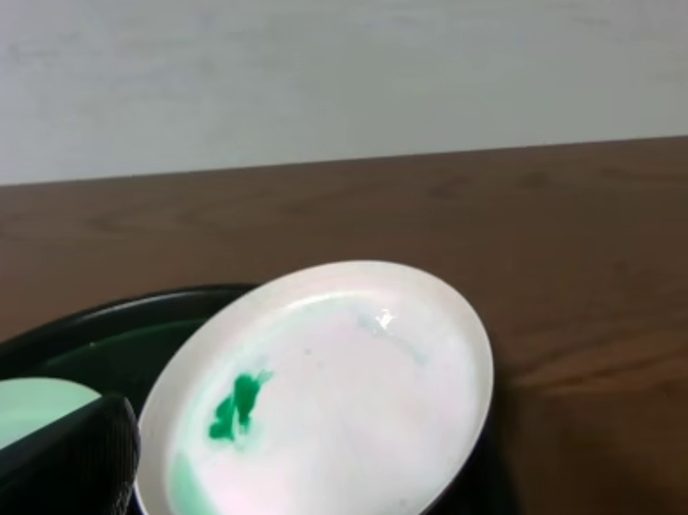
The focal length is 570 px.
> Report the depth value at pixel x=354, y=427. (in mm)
297 mm
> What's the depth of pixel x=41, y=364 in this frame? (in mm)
391 mm
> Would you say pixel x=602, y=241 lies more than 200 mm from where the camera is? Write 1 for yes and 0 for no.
1
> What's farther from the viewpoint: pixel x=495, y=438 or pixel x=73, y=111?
pixel x=73, y=111
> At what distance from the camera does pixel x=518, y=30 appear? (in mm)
517 mm
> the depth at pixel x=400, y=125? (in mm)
586 mm
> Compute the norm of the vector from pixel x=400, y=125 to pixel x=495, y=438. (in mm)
372 mm
